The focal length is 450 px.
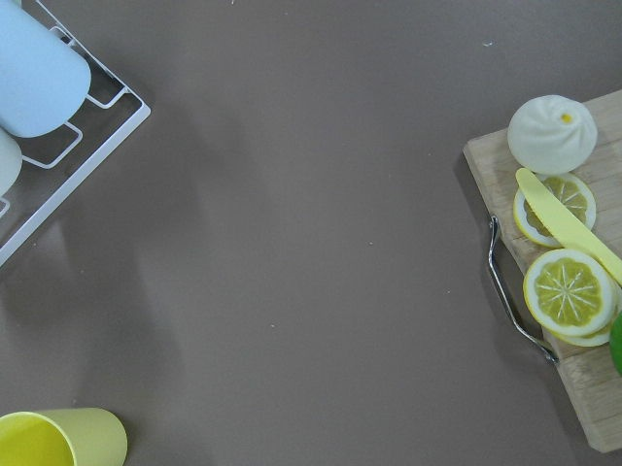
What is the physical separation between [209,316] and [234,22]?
0.269 metres

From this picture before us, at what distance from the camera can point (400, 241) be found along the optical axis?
0.359 metres

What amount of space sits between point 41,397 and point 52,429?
3.3cm

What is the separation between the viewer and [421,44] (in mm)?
396

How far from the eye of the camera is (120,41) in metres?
0.427

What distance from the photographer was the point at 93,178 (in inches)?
15.67

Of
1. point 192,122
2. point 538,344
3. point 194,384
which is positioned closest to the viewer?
point 538,344

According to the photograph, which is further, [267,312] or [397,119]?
[397,119]

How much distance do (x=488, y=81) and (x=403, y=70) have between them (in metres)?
0.071

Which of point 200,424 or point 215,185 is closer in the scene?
point 200,424

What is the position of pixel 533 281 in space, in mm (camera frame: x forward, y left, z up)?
(311, -153, -31)

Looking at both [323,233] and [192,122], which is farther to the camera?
[192,122]

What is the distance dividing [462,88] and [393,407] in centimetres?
26.5

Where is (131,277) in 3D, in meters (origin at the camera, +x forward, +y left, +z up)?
(0.375, 0.149, -0.034)

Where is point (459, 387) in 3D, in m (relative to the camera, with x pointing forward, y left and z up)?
(0.331, -0.108, -0.112)

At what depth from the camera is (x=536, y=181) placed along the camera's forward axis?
1.099 feet

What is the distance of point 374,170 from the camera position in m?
0.374

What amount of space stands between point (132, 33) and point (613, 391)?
1.621 ft

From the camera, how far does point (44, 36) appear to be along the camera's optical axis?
32.0cm

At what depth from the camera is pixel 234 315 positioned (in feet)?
1.179

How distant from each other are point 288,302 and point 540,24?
1.054 ft

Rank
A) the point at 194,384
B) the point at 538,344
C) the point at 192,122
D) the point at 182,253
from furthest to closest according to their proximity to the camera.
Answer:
the point at 192,122, the point at 182,253, the point at 194,384, the point at 538,344

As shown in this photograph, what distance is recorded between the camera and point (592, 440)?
0.304m
